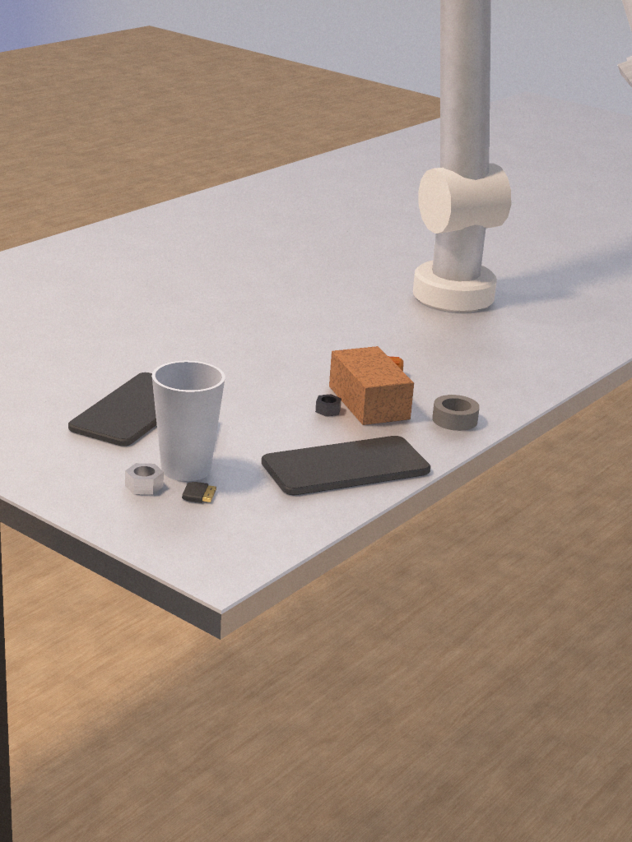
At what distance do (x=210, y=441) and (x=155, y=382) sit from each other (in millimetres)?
81

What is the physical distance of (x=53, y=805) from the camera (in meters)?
2.378

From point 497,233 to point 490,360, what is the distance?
1.531 ft

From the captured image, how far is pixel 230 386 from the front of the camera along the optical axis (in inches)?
64.96

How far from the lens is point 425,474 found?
1491mm

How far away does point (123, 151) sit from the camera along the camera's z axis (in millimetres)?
5595

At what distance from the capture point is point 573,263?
2.079 m

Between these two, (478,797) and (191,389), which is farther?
(478,797)

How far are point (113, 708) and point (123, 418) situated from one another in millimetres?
1188

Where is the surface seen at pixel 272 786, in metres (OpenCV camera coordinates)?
(-0.072, 0.606, 2.452)

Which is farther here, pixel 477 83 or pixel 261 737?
pixel 261 737

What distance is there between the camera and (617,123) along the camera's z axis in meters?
2.778

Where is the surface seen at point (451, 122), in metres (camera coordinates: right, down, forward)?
(0.167, -0.367, 1.821)

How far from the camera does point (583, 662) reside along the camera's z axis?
2822 millimetres

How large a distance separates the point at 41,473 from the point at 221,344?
369mm

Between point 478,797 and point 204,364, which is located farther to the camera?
point 478,797

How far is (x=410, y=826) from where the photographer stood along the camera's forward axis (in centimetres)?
238.6
